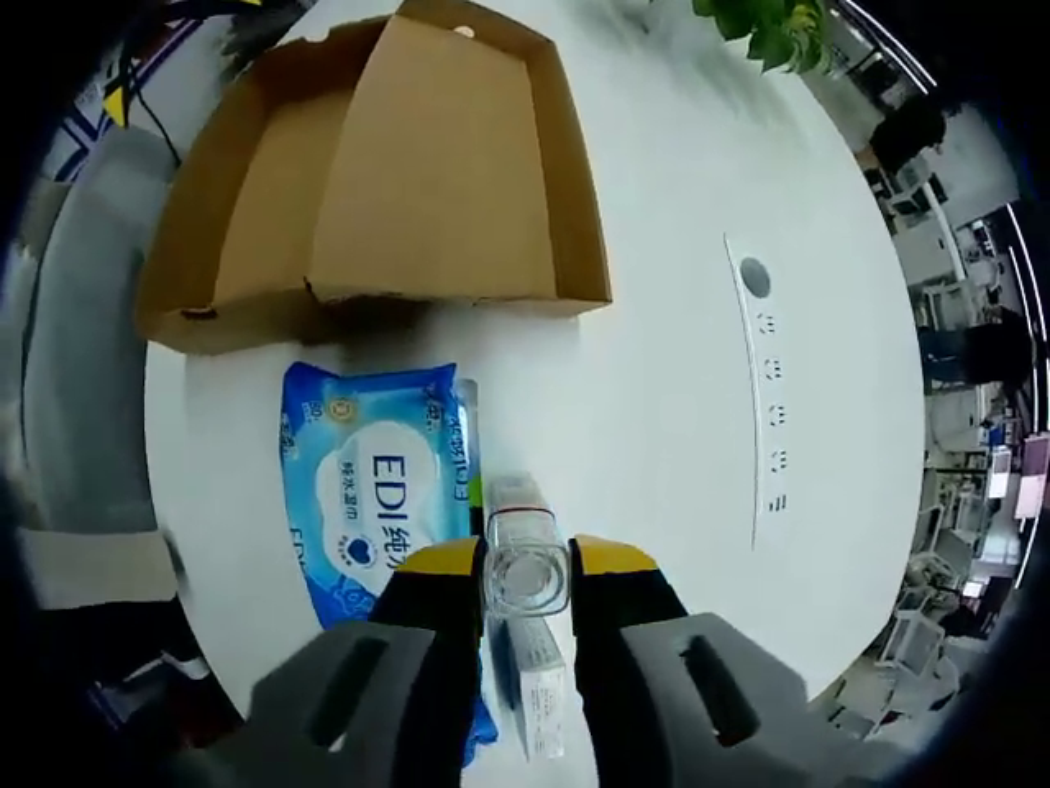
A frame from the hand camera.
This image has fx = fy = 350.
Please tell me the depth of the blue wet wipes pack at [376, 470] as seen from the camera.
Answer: approximately 17.1 centimetres
